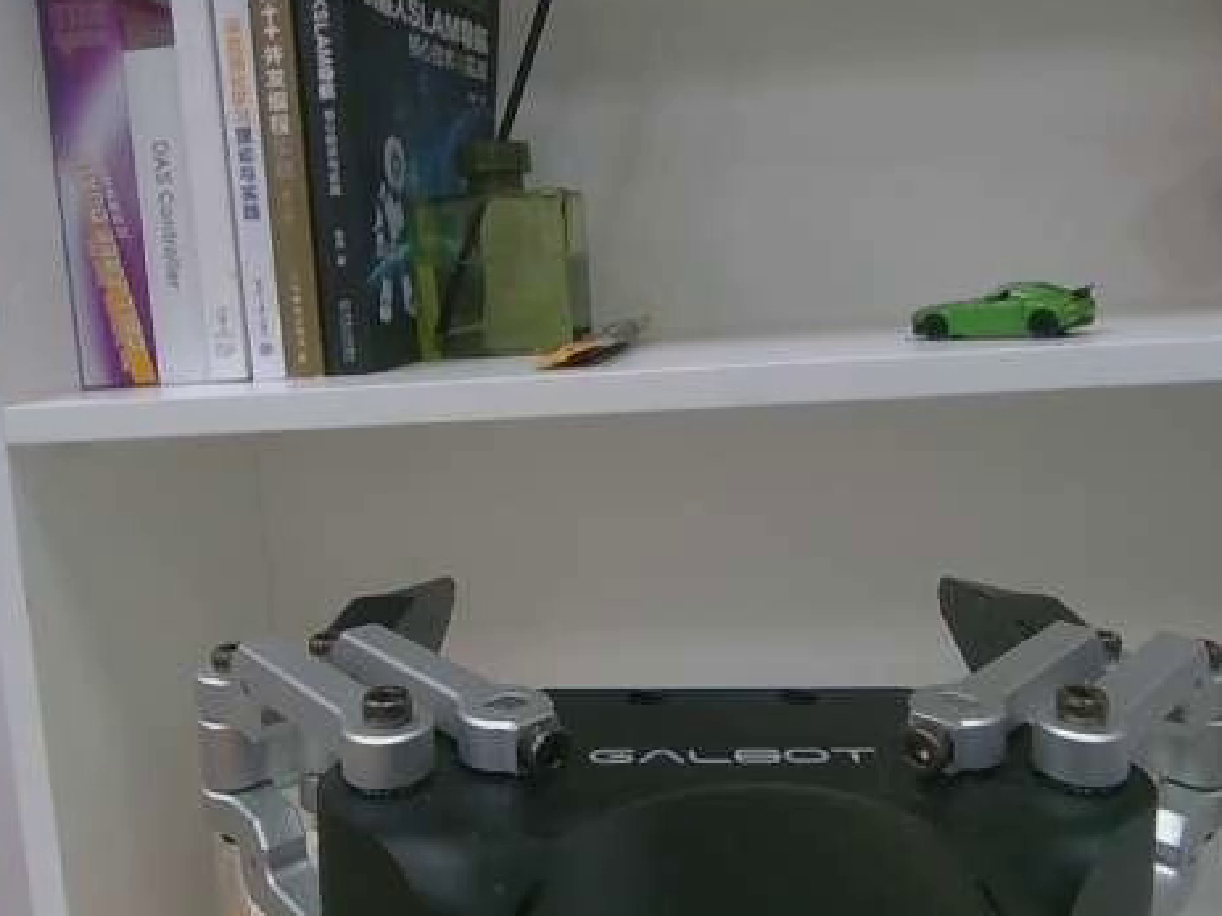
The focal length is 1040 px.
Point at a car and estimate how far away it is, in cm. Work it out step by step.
Pixel: (1006, 312)
Endpoints: (919, 311), (1096, 311)
Apparent span = 1096 - 919 = 177 px
True span: about 7.8 cm
Distance = focal length * true span / apparent span = 1040 * 7.8 / 177 = 45.8 cm
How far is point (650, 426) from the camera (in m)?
0.693
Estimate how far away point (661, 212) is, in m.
0.678
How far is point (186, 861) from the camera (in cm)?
60.7
